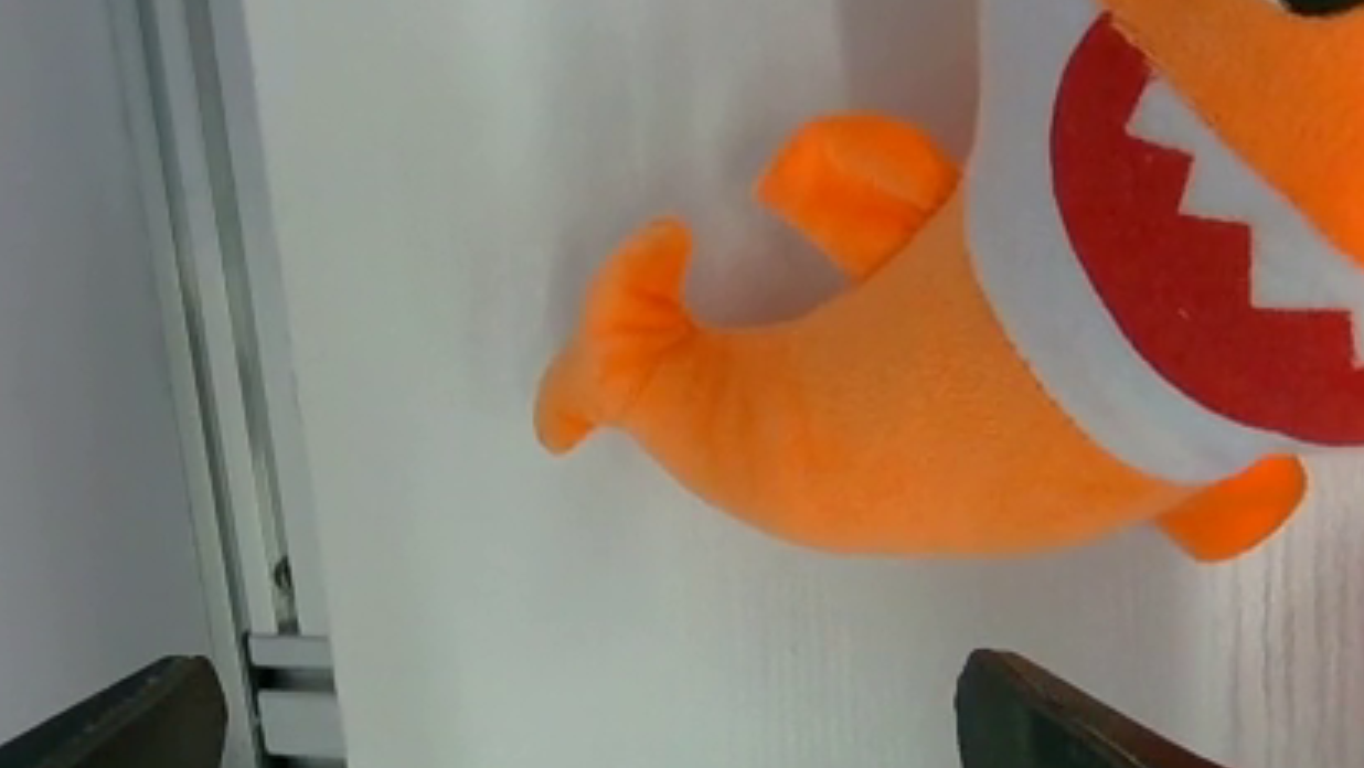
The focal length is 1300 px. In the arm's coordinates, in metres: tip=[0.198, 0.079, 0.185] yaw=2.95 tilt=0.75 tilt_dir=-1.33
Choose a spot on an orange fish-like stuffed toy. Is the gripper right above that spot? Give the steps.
Orange fish-like stuffed toy: at (1282, 203)
Going straight down, the gripper lands at: (815, 502)
Error right in the image: about 0.075 m
Error up in the image: about 0.056 m
Image right, in the arm's axes = (cos(yaw), sin(yaw)) = (cos(2.95), sin(2.95)) = (-0.982, 0.190)
Image up, in the arm's axes = (-sin(yaw), cos(yaw)) = (-0.190, -0.982)
Move = error right * image right + error up * image up = 0.075 * (-0.982, 0.190) + 0.056 * (-0.190, -0.982) = (-0.084, -0.041) m
Goal = tip + move = (0.198, 0.079) + (-0.084, -0.041) = (0.114, 0.038) m
Distance to move = sqrt((-0.084)^2 + (-0.041)^2) = 0.093 m
Lined up (within 0.02 m)? 0.093 >= 0.02, so no
